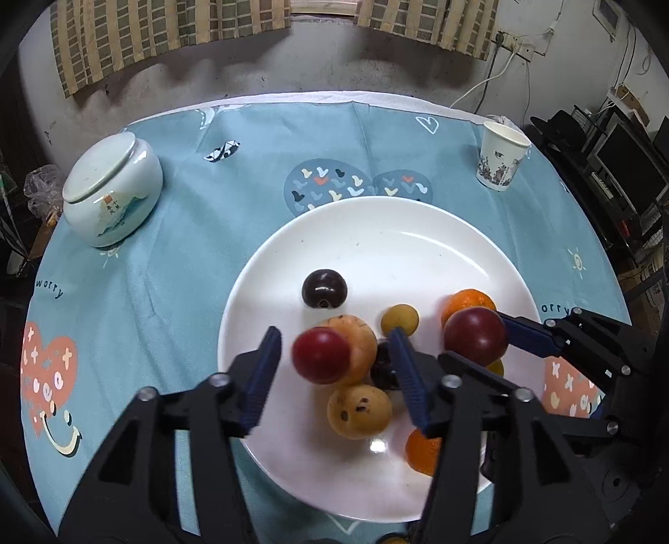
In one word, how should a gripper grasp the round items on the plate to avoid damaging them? Gently
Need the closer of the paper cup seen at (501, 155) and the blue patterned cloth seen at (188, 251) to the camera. the blue patterned cloth
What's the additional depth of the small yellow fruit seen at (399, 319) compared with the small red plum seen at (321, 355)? around 43mm
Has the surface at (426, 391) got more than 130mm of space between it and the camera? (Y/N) N
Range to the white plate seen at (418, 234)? around 226mm
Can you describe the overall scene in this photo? A table covered with a patterned cloth holds a large plate of assorted round, fruit-like items, with a lidded jar and a small cup nearby. Black gripper parts reach in from the bottom and right edges. Behind the table are a pale wall, short curtains and some electronic equipment.
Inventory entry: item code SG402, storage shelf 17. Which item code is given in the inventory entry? Item code SG402
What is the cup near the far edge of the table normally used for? It is normally used for holding a drink.
